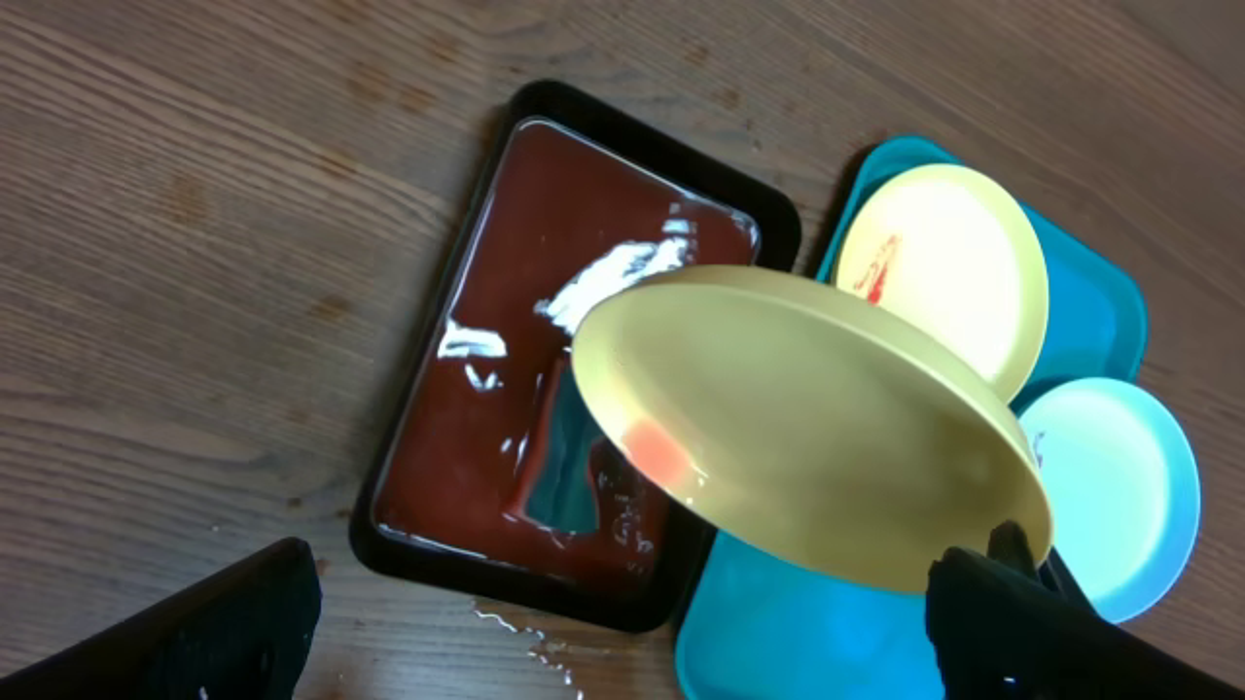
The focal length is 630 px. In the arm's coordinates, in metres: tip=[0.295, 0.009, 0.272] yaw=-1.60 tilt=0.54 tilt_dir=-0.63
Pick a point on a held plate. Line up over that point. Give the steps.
Held plate: pixel (818, 448)
Going straight down, the gripper lands at: (465, 402)
Gap right in the picture ≈ 0.130 m
Gap up in the picture ≈ -0.009 m
Picture right, in the arm's axes = (cos(yaw), sin(yaw)) = (cos(-1.60), sin(-1.60)) = (-0.029, -1.000)
Picture up, in the arm's axes = (-sin(yaw), cos(yaw)) = (1.000, -0.029)
Move = gap right × picture right + gap up × picture up = 0.130 × (-0.029, -1.000) + (-0.009) × (1.000, -0.029) = (-0.013, -0.130) m
Goal = tip + move = (0.295, 0.009) + (-0.013, -0.130) = (0.282, -0.121) m
Length of the move = √((-0.013)² + (-0.130)²) = 0.131 m
Already lined up (within 0.02 m)? 0.131 ≥ 0.02, so no
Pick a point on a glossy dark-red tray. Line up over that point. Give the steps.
Glossy dark-red tray: pixel (504, 370)
Going straight down, the gripper lands at: (465, 402)
Gap right in the picture ≈ 0.022 m
Gap up in the picture ≈ 0.018 m
Picture right, in the arm's axes = (cos(yaw), sin(yaw)) = (cos(-1.60), sin(-1.60)) = (-0.029, -1.000)
Picture up, in the arm's axes = (-sin(yaw), cos(yaw)) = (1.000, -0.029)
Move = gap right × picture right + gap up × picture up = 0.022 × (-0.029, -1.000) + 0.018 × (1.000, -0.029) = (0.017, -0.023) m
Goal = tip + move = (0.295, 0.009) + (0.017, -0.023) = (0.312, -0.014) m
Length of the move = √(0.017² + (-0.023)²) = 0.029 m
Already lined up (within 0.02 m)? 0.029 ≥ 0.02, so no
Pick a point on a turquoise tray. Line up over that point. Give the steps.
Turquoise tray: pixel (798, 642)
Going straight down, the gripper lands at: (465, 402)
Gap right in the picture ≈ 0.221 m
Gap up in the picture ≈ -0.171 m
Picture right, in the arm's axes = (cos(yaw), sin(yaw)) = (cos(-1.60), sin(-1.60)) = (-0.029, -1.000)
Picture up, in the arm's axes = (-sin(yaw), cos(yaw)) = (1.000, -0.029)
Move = gap right × picture right + gap up × picture up = 0.221 × (-0.029, -1.000) + (-0.171) × (1.000, -0.029) = (-0.177, -0.216) m
Goal = tip + move = (0.295, 0.009) + (-0.177, -0.216) = (0.118, -0.207) m
Length of the move = √((-0.177)² + (-0.216)²) = 0.279 m
Already lined up (within 0.02 m)? 0.279 ≥ 0.02, so no
